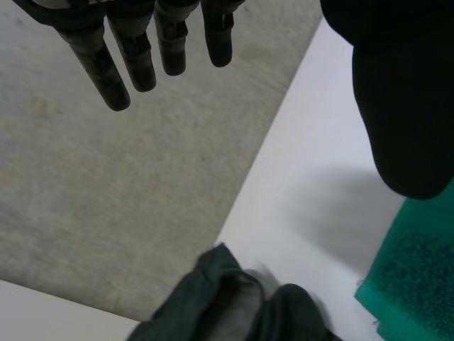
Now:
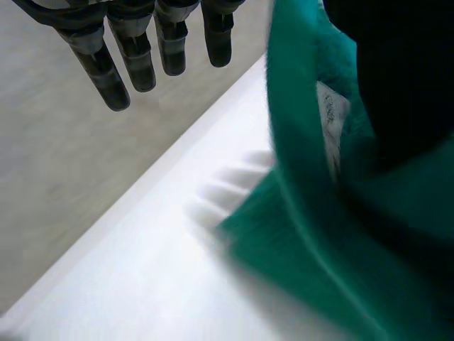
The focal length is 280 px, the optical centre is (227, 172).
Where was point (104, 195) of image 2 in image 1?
[244, 153]
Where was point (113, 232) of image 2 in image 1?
[291, 169]
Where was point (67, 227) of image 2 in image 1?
[223, 191]
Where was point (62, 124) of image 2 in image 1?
[191, 99]
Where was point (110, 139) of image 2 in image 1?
[234, 99]
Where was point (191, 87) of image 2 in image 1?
[290, 21]
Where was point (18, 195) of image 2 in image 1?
[178, 173]
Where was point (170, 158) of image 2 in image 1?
[303, 93]
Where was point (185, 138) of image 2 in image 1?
[306, 71]
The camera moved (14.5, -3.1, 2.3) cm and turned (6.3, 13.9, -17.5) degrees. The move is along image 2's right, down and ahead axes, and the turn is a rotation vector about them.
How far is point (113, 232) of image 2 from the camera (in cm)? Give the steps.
Match in image 1: (291, 169)
Lens distortion: small
Without the rotation = (291, 169) rotated by (-6.3, -13.9, 17.5) degrees = (217, 208)
Shift in x = 217 - 113 = 104 px
Pixels from centre = 217 - 227 = -10 px
Depth = (focal length * move right - pixels from centre * move ahead) / shift = (280 * 14.5 - (-10) * 2.3) / 104 = (4060 - (-23)) / 104 = 4083 / 104 = 39.3 cm
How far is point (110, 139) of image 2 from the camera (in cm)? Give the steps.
Match in image 1: (234, 99)
Lens distortion: small
Without the rotation = (234, 99) rotated by (-6.3, -13.9, 17.5) degrees = (184, 125)
Shift in x = 184 - 110 = 74 px
Pixels from centre = 184 - 227 = -43 px
Depth = (focal length * move right - pixels from centre * move ahead) / shift = (280 * 14.5 - (-43) * 2.3) / 74 = (4060 - (-98.9)) / 74 = 4158.9 / 74 = 56.2 cm
